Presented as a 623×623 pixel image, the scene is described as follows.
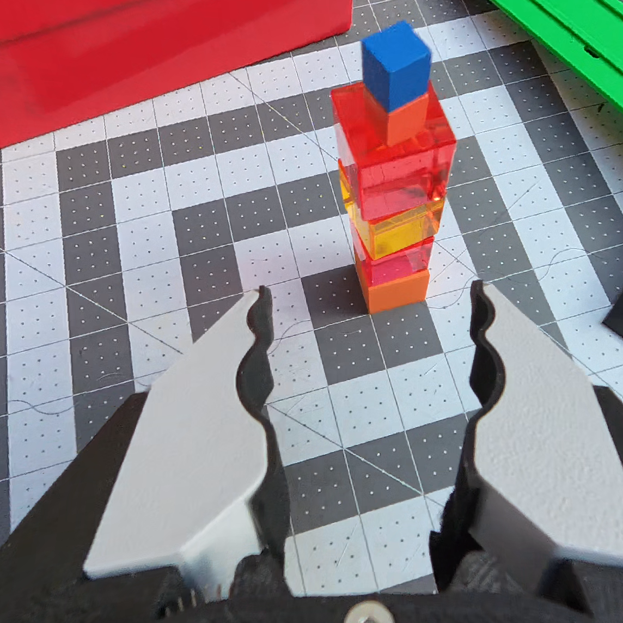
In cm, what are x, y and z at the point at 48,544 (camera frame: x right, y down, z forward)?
(-3.7, 3.4, 6.9)

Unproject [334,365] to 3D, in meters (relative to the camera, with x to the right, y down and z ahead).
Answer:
(0.012, 0.023, 0.185)

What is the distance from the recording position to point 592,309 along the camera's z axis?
0.174m

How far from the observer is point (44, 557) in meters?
0.067

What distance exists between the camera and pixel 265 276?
20.4cm

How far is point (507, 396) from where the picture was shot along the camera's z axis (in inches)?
3.25

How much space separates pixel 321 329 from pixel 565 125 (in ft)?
0.527

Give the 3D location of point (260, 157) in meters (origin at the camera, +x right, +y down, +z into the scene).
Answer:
(-0.022, -0.076, 0.227)

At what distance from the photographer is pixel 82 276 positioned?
218 mm

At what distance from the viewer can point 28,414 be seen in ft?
0.651

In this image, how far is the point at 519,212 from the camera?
0.640 ft

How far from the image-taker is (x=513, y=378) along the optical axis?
0.286ft

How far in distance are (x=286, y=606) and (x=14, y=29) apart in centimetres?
23.1

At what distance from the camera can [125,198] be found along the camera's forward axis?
22.9 centimetres
